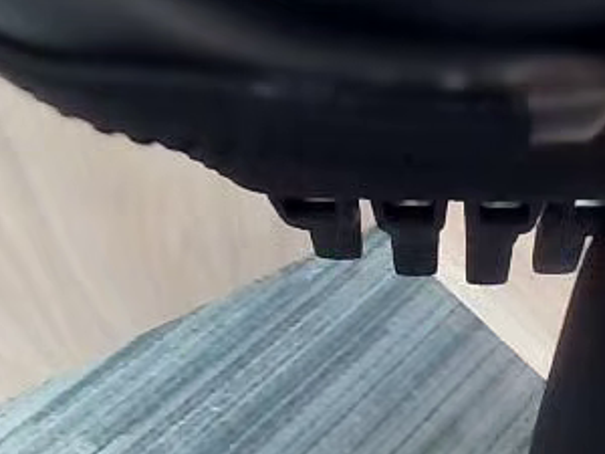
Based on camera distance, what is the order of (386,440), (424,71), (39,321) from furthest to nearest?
1. (386,440)
2. (39,321)
3. (424,71)

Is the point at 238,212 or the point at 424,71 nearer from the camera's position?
the point at 424,71

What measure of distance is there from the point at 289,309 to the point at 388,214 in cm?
54.3

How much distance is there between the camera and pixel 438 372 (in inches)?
24.38

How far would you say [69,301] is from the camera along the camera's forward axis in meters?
0.490

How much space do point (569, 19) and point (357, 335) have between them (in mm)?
612

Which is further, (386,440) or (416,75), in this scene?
(386,440)

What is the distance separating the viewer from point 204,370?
0.623 meters

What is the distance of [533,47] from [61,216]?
39.5cm

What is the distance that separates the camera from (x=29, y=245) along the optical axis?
0.416m

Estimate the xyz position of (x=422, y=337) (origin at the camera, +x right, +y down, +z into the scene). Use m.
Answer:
(0.125, 0.118, 0.639)

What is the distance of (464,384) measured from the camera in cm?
61.2

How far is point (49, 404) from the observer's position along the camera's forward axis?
60.5cm

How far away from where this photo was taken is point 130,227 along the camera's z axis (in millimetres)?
450

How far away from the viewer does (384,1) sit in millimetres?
46

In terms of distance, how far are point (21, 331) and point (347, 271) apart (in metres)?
0.307

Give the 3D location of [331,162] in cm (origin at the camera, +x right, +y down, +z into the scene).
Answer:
(0.3, -0.7, 7.0)

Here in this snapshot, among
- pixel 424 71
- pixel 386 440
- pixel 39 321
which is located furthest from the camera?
pixel 386 440

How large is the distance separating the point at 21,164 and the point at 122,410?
0.316 meters

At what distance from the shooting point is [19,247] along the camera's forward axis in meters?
0.414

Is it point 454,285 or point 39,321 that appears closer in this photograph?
point 39,321

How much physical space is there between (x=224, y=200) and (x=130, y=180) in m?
0.082

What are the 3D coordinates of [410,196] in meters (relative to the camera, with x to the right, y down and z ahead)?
(0.014, -0.004, 0.082)
